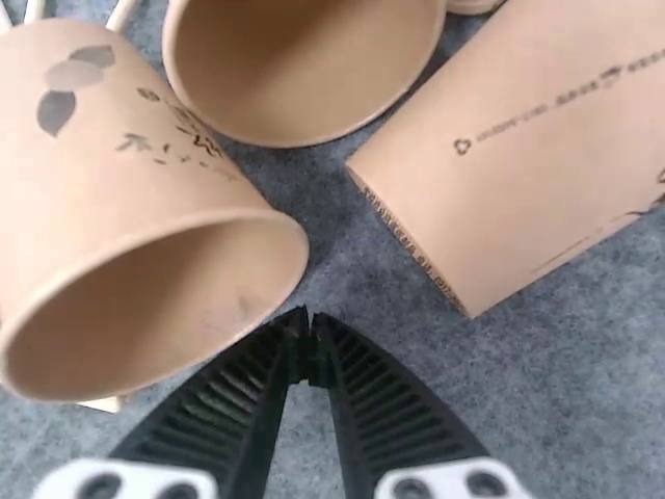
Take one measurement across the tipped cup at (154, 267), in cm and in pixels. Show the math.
Actual size ≈ 8.8 cm
Endpoints: (154, 71), (154, 382)
Size in the image = 382 - 71 = 311 px
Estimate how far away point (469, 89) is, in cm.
10.5
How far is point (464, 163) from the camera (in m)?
0.10
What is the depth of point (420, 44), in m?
0.14
